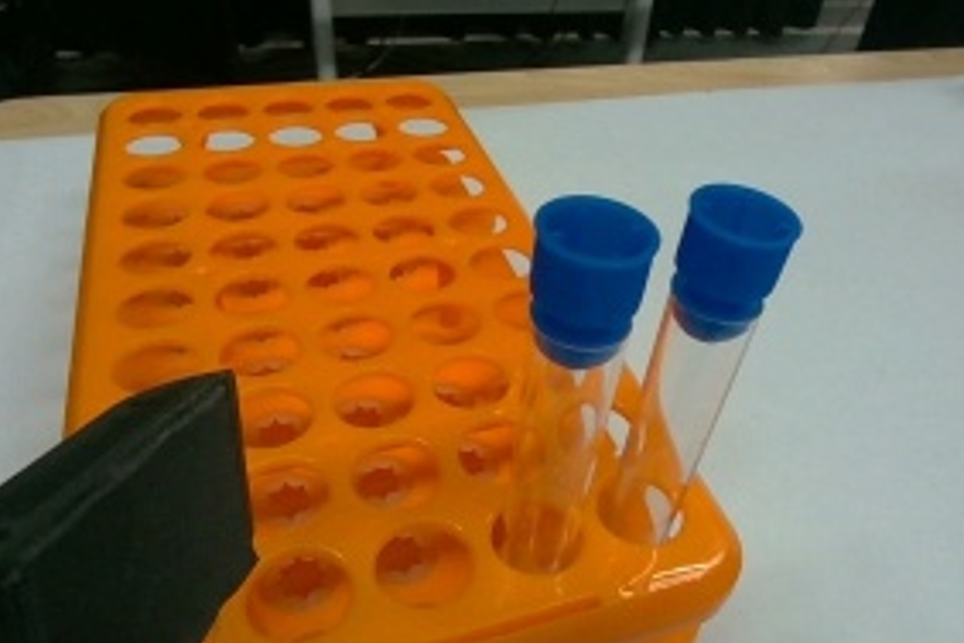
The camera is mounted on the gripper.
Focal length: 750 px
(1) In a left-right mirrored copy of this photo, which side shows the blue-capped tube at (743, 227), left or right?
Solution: Left.
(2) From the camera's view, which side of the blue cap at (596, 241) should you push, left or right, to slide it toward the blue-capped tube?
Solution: Left.
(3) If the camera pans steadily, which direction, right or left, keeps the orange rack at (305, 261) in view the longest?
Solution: Left.
